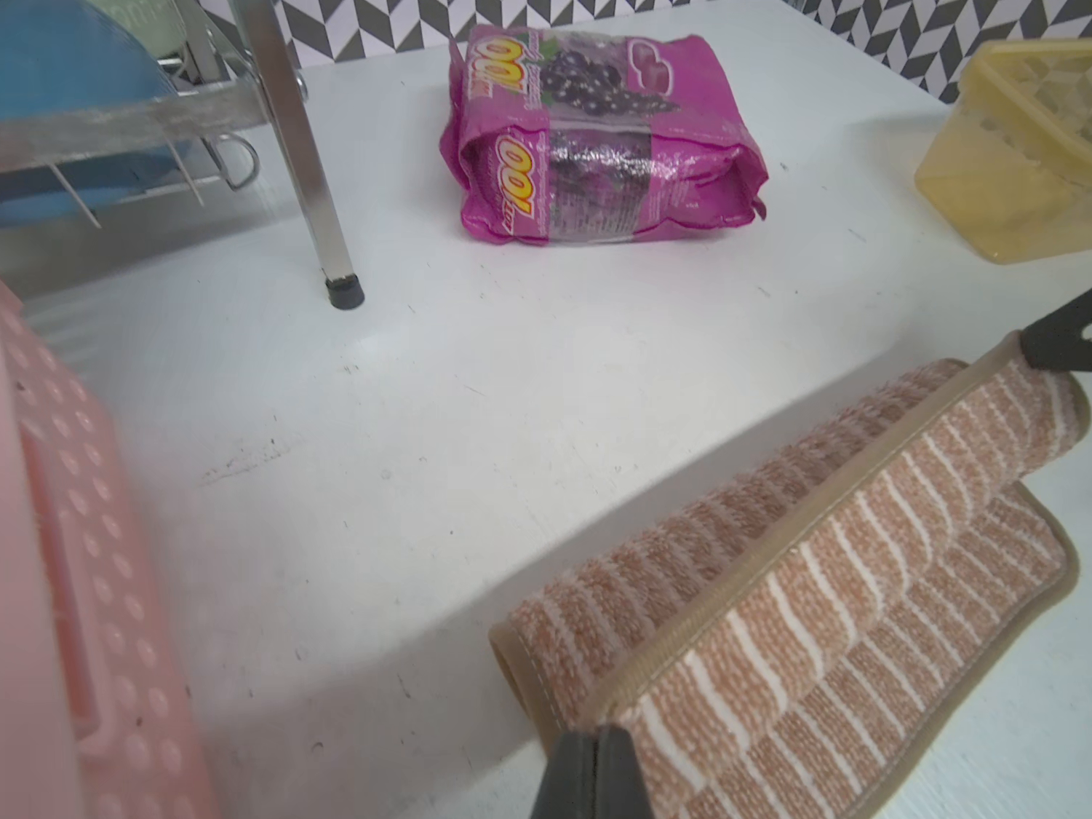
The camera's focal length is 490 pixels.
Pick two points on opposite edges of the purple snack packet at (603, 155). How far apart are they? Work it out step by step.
True span ≈ 12.1 cm
Edge pixels: (599, 241), (610, 37)
Span in the image = sqrt((610 - 599)^2 + (241 - 37)^2) = 204 px
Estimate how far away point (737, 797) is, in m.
0.147
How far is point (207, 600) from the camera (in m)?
0.174
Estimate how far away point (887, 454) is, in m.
0.163
